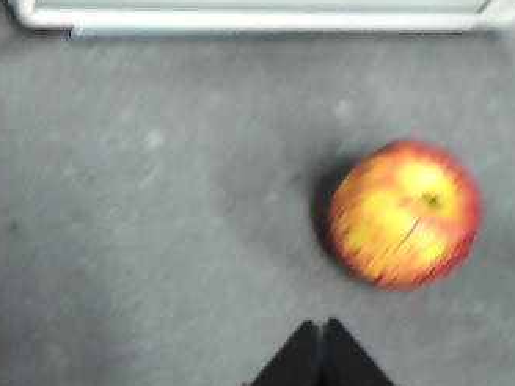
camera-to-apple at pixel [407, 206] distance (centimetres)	34.5
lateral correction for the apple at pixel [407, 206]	right
